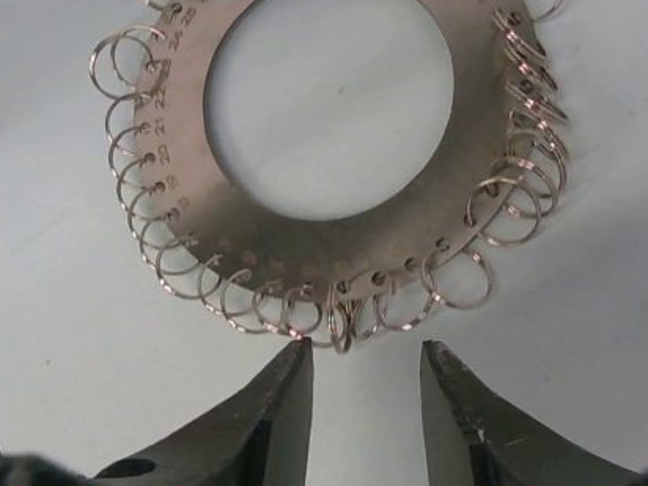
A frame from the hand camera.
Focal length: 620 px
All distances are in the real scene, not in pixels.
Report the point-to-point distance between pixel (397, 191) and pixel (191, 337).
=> 0.086 m
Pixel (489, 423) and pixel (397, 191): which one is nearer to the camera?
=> Pixel (489, 423)
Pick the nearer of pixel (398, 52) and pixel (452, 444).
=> Pixel (452, 444)
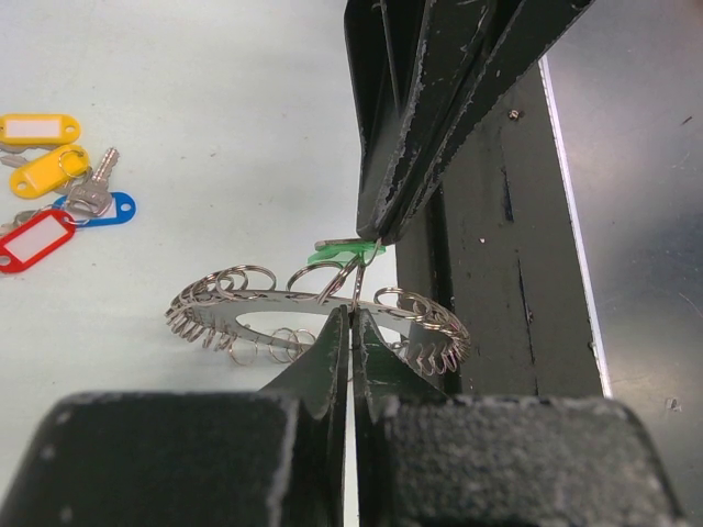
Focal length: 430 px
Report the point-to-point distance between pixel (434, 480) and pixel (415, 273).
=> 0.298 m
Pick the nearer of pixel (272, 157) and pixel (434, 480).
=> Pixel (434, 480)
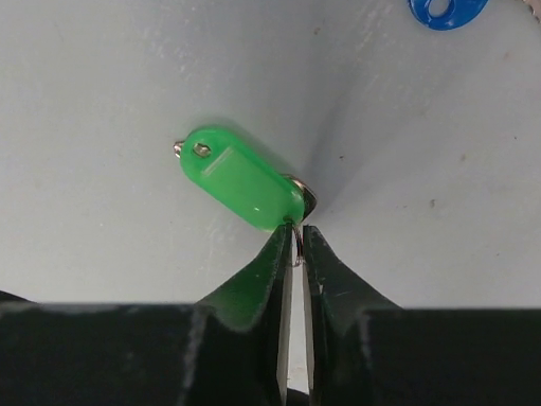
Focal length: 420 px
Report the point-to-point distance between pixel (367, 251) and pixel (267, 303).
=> 0.094 m
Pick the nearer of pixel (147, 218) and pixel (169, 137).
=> Pixel (169, 137)
